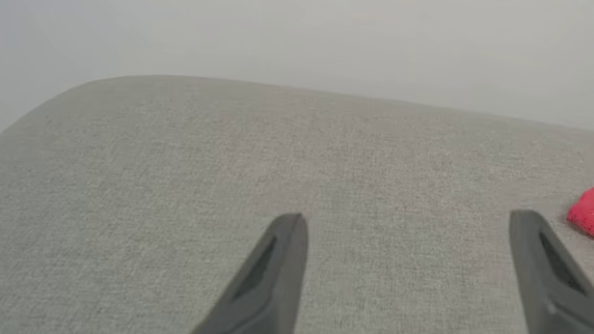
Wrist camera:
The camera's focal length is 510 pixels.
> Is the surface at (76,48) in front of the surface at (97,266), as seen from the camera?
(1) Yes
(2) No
(2)
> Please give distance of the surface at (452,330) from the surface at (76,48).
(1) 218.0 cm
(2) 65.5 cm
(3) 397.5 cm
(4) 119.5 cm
(2)
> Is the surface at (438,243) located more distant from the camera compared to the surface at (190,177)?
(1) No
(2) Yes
(1)
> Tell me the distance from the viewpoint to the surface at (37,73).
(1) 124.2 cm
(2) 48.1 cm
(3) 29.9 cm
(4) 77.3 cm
(4)
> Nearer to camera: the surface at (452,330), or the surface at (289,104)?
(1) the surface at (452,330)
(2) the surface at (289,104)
(1)
